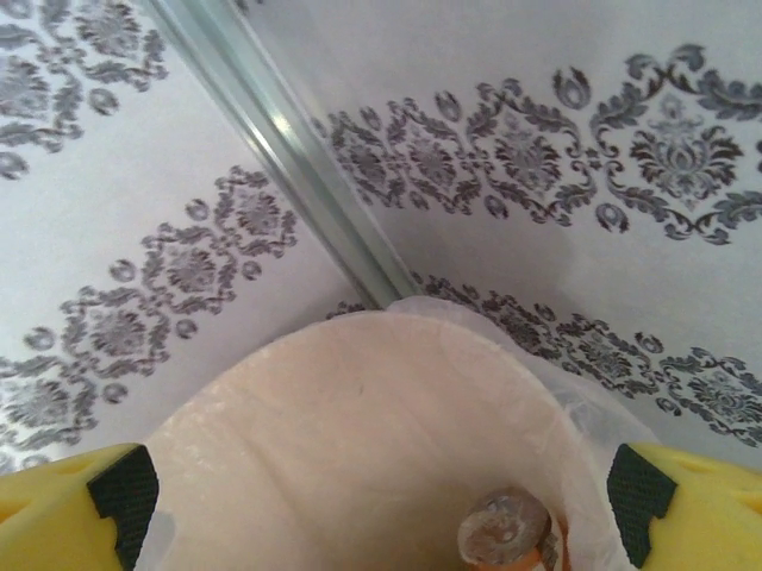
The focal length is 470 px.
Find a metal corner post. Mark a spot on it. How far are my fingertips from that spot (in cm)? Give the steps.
Where the fingertips would meet: at (384, 467), depth ≈ 9.3 cm
Metal corner post: at (286, 155), depth ≈ 30.4 cm
Ahead = object depth - fingertip depth = 30.4 - 9.3 = 21.1 cm
Right of the fingertips ≈ -6.2 cm
Down from the fingertips ≈ -12.3 cm
Total distance = √(ahead² + right² + down²) = √(21.1² + (-6.2)² + (-12.3)²) = 25.2 cm
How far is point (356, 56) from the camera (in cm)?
21.7
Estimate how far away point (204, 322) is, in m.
0.324
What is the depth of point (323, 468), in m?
0.305
